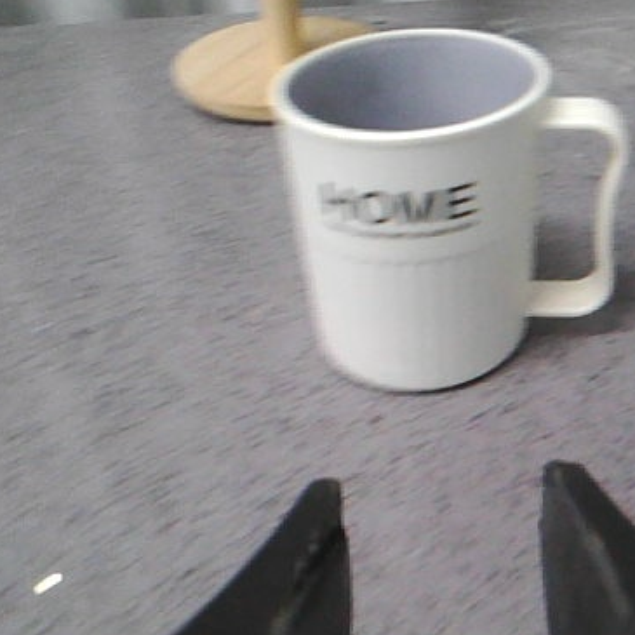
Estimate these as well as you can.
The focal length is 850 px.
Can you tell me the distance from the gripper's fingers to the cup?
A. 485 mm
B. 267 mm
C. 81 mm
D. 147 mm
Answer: D. 147 mm
